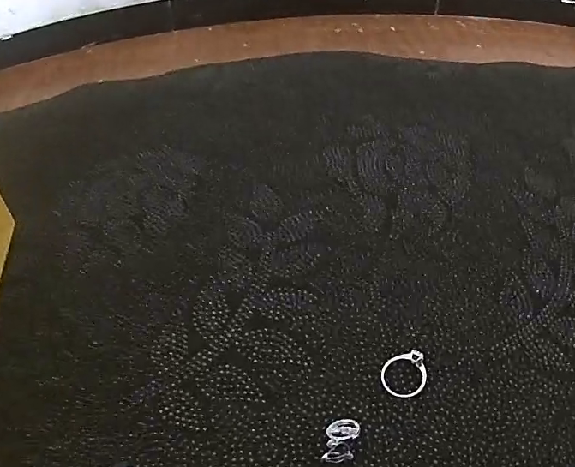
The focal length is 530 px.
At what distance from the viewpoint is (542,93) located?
1.225 ft

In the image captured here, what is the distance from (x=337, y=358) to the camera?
219 mm

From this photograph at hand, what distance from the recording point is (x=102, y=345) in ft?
0.749

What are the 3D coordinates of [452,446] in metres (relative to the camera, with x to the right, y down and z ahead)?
(0.064, 0.083, 0.188)

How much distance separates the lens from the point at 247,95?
366 millimetres

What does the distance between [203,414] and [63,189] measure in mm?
178

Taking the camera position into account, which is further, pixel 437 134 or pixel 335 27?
pixel 335 27

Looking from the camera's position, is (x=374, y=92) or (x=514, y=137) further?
(x=374, y=92)

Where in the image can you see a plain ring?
(404,376)

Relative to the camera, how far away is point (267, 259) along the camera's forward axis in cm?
25.9

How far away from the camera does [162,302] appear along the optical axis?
244mm

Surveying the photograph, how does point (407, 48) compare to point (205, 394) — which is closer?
point (205, 394)

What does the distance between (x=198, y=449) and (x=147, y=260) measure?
0.105 meters

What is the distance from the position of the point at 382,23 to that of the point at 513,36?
0.406m

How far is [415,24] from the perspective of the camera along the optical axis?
1.457 meters

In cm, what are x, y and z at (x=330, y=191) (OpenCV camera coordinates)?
(2.3, -2.3, 29.1)

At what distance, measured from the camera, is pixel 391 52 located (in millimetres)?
1326

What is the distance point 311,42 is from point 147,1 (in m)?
0.498
